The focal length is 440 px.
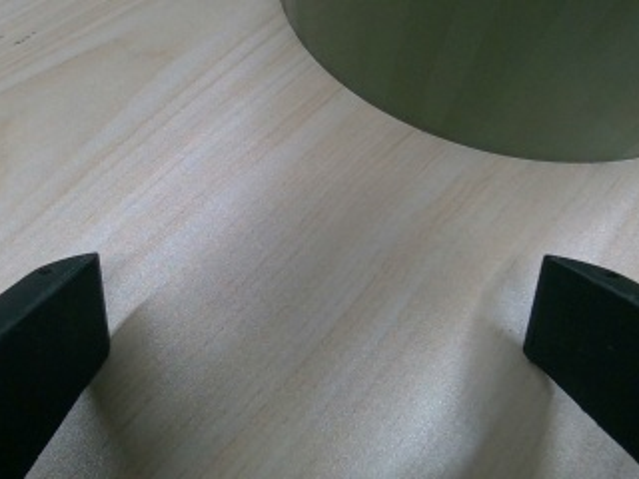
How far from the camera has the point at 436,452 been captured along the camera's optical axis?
0.301 feet

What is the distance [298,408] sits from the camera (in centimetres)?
9.2

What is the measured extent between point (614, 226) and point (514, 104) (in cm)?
4.3

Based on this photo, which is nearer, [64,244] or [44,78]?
[64,244]

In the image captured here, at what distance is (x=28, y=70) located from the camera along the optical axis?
12.8cm

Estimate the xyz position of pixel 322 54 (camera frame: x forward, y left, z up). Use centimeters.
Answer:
(13.4, -0.1, 5.7)

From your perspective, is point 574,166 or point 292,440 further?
point 574,166

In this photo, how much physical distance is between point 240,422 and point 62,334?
41 millimetres

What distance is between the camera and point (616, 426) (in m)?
0.075

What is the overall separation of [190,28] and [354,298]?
105mm

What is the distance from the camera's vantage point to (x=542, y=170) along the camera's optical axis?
12.6 cm

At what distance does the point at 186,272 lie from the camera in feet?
0.339

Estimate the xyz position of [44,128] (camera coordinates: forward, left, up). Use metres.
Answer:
(0.118, 0.080, 0.032)

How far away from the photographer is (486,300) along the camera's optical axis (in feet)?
0.353

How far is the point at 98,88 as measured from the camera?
0.126 m

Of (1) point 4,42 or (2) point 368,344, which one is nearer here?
(2) point 368,344

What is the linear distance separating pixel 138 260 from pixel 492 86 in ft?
0.313

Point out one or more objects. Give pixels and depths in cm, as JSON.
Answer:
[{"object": "green bin", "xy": [502, 68], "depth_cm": 10.2}, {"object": "pale wooden worktop", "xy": [184, 200], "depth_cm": 11.2}]
